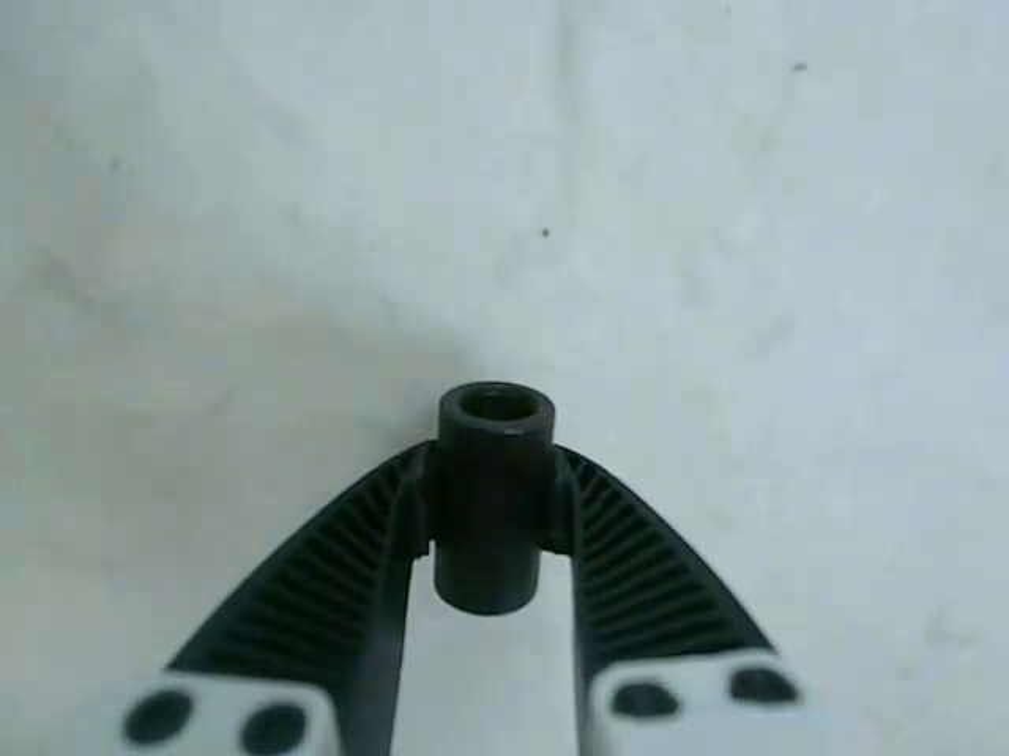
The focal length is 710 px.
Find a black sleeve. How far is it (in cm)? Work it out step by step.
Location: (492, 495)
Edges: (484, 615), (497, 382)
Apparent size = sqrt((497 - 484)^2 + (615 - 382)^2) = 233 px
Actual size: about 4.3 cm
Distance from the camera = focal length * actual size / apparent size = 710 * 4.3 / 233 = 13.1 cm
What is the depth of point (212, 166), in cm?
14.4
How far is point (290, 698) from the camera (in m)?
0.076
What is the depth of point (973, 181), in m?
0.155
